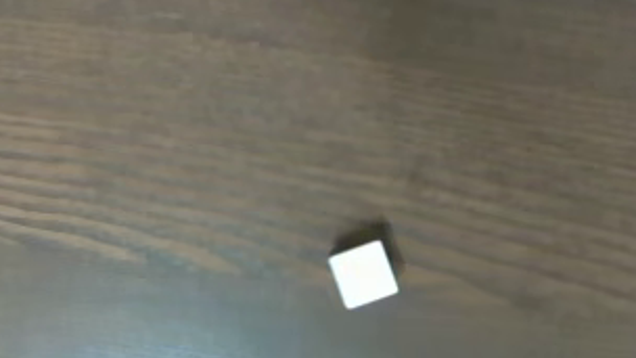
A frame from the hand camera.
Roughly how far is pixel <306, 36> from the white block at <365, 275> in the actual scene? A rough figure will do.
154mm.
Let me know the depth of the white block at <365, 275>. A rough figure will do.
378mm.
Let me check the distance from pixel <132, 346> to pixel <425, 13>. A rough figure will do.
272mm.
